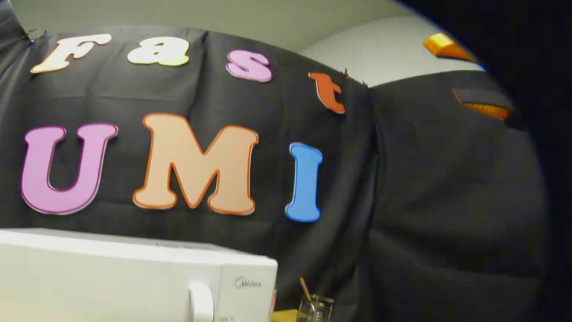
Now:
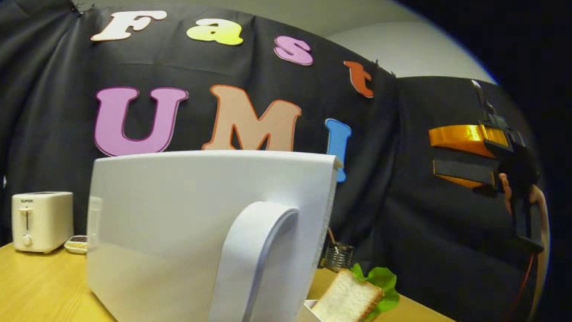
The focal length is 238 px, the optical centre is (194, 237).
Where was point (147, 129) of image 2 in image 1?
[73, 176]
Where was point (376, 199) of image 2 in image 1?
[358, 233]
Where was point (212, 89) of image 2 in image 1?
[146, 120]
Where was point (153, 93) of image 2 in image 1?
[80, 132]
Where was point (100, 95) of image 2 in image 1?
[28, 136]
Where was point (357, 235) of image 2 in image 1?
[338, 278]
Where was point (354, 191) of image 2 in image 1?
[332, 225]
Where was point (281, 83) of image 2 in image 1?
[234, 106]
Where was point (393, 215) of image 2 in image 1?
[380, 248]
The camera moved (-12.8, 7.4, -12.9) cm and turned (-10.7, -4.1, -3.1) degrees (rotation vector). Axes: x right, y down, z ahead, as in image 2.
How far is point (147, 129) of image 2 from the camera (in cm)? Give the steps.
Match in image 1: (73, 176)
Lens distortion: too large to triangulate
Depth by eye ≈ 67.4 cm
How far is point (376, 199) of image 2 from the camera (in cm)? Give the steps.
Match in image 1: (358, 233)
Lens distortion: too large to triangulate
Depth by eye ≈ 82.3 cm
